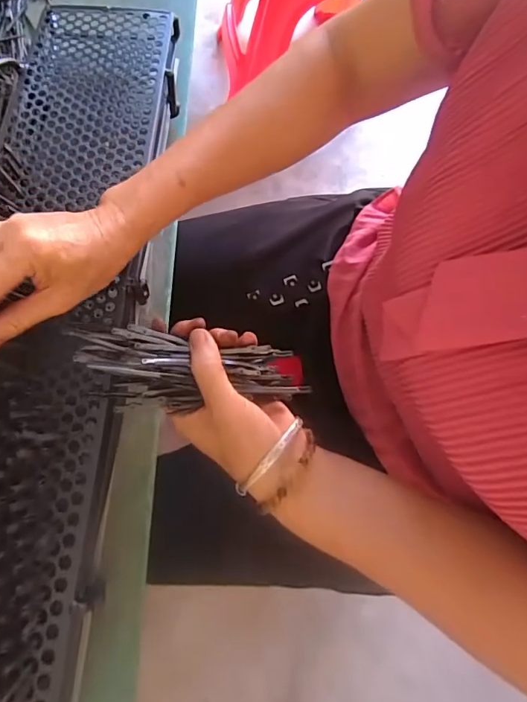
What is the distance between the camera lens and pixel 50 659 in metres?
0.306

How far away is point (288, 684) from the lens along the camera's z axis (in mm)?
962

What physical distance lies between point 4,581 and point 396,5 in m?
0.432

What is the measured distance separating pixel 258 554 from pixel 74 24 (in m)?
0.566

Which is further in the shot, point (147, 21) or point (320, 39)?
point (147, 21)

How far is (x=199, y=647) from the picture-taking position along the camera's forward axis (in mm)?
920

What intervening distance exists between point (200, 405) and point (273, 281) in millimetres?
191

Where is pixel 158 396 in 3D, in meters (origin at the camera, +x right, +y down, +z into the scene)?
(-0.077, 0.025, 0.319)

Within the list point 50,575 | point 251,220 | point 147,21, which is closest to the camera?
point 50,575

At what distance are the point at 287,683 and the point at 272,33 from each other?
124.8cm

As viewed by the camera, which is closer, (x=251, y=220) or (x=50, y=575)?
(x=50, y=575)

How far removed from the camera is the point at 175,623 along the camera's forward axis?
0.916 meters

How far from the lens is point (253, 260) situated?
47.9cm

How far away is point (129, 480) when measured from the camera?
0.397m

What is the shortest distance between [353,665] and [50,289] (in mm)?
970

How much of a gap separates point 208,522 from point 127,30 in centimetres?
51.0

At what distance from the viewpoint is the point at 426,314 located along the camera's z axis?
29.0 centimetres

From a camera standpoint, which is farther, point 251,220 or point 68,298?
point 251,220

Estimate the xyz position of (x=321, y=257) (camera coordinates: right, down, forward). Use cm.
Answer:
(5.3, -10.3, 45.7)

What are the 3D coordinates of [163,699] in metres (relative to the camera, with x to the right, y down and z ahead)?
(-0.187, 0.530, 0.889)

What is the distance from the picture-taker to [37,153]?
33.2cm

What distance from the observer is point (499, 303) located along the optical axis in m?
0.256

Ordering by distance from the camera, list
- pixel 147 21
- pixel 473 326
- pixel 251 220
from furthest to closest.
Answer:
1. pixel 251 220
2. pixel 147 21
3. pixel 473 326
